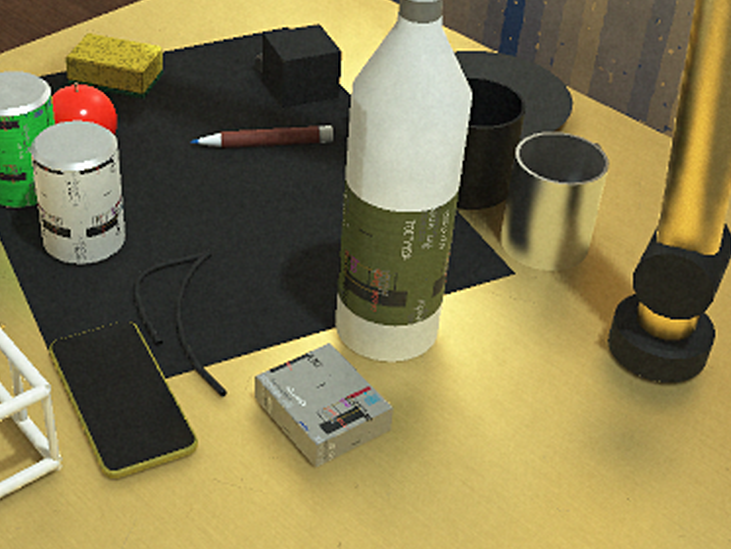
> At what distance from the camera does the sponge at (114, 65) appear? A rough figure will do.
1.25 metres
> Find the depth of the surface at (526, 44). A rough figure will do.
1.46 metres
> Camera-to-surface at (561, 167) range? A rough figure will do.
1.11 metres
> Next, the distance between the surface at (22, 91) and the sponge at (114, 65). A rough figure will do.
0.20 metres
> I'd like the distance from the camera to the surface at (22, 91). A rough figure will do.
1.06 metres
> distance from camera to the surface at (85, 104)? A rough figure will do.
1.13 metres
> how far away is the surface at (677, 440) from the camera in this shot
A rough figure will do.
0.94 metres
> Please tell me the depth of the surface at (151, 193) as seen from the camera. A rough figure will do.
1.14 metres
